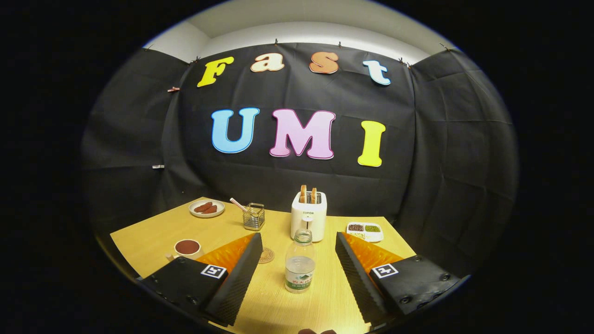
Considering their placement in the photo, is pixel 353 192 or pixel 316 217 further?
pixel 353 192

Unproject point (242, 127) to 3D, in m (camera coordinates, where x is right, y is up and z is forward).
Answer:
(-0.344, 0.305, 0.809)

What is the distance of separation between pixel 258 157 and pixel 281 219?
405 mm

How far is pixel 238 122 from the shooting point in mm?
807

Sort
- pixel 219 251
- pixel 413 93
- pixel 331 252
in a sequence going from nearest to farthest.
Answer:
pixel 219 251 < pixel 331 252 < pixel 413 93

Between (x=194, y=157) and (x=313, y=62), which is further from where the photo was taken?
(x=194, y=157)

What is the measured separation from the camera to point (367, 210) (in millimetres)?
830

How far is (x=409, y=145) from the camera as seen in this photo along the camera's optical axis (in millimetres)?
771

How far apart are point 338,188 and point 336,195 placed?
0.05 m

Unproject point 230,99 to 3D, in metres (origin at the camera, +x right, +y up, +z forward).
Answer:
(-0.450, 0.545, 0.799)

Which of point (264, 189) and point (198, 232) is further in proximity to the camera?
point (264, 189)

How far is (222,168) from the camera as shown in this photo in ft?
2.76

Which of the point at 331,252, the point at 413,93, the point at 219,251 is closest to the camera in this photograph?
the point at 219,251

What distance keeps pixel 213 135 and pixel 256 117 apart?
1.011 ft

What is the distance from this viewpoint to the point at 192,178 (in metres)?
0.89

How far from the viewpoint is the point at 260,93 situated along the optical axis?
2.585 feet

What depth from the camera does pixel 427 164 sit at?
68.6 centimetres

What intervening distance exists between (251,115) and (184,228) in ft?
2.51

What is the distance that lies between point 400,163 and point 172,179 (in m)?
1.60

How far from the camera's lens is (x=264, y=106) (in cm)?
79.4

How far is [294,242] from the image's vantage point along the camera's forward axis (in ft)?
0.76

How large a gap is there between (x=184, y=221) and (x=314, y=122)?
88.2 centimetres

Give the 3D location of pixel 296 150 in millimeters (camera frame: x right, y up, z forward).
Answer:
(-21, 138, 803)
